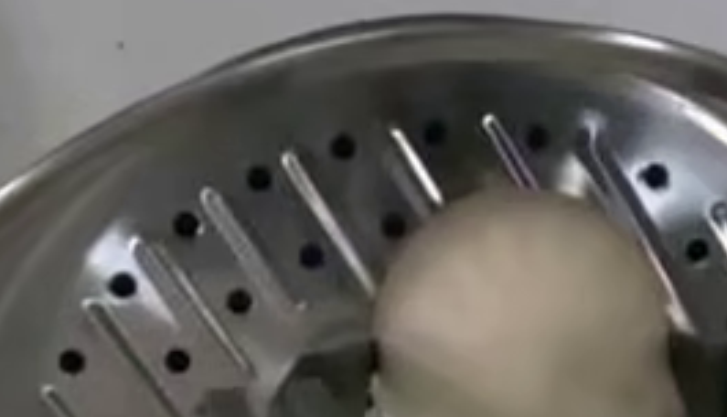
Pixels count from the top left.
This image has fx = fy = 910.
Input: How far away does the perforated tray at (171, 333) sit from the point where this was shot? No need to be exact.
Output: 25 centimetres
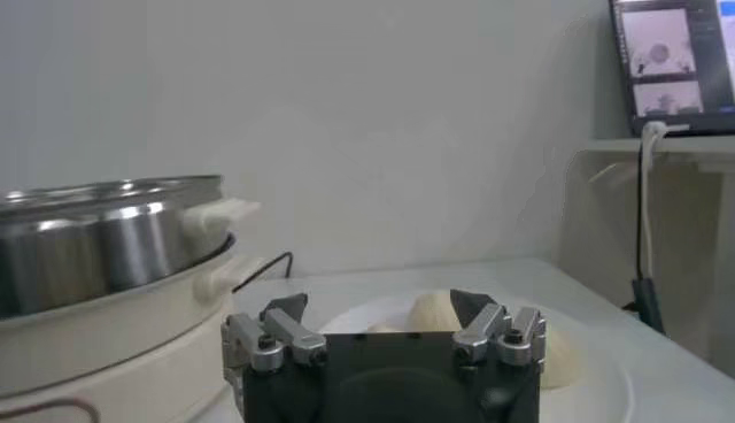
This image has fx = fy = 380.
Input: How far away does the spot at (229, 195) sit from the point where this was shot? No need to be exact.
Output: 70 centimetres
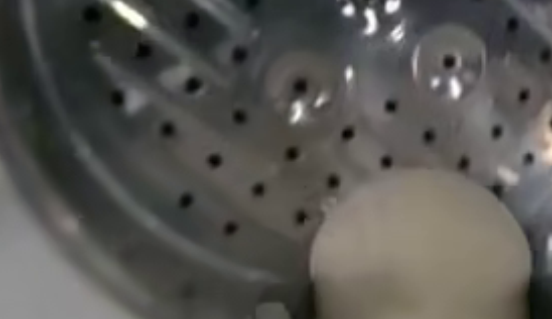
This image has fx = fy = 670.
Input: How far away does the spot at (371, 126) sit from the point where this was shot? No need to be exact.
Output: 31 centimetres
